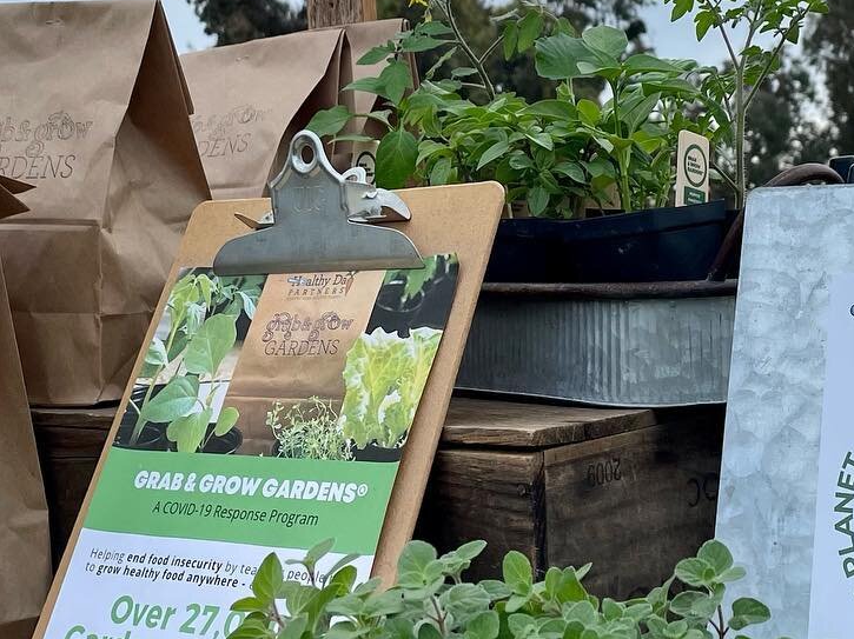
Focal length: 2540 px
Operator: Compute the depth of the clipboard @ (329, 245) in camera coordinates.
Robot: It's 1.289 metres away.
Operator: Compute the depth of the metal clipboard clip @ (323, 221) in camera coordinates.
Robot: It's 1.295 metres away.
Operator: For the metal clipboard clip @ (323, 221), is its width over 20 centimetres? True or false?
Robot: False
